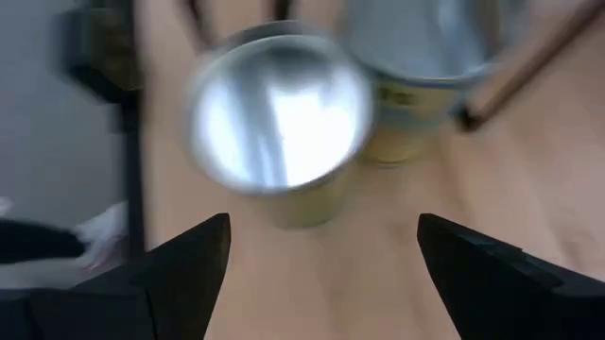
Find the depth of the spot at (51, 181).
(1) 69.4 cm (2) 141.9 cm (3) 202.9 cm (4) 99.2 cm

4

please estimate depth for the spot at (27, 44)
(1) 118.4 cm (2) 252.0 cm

1

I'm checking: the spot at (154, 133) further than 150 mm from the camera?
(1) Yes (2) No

1

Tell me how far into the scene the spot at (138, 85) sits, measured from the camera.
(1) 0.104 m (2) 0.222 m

2

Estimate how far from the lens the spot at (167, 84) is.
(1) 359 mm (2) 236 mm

2

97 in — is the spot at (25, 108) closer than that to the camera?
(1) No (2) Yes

2

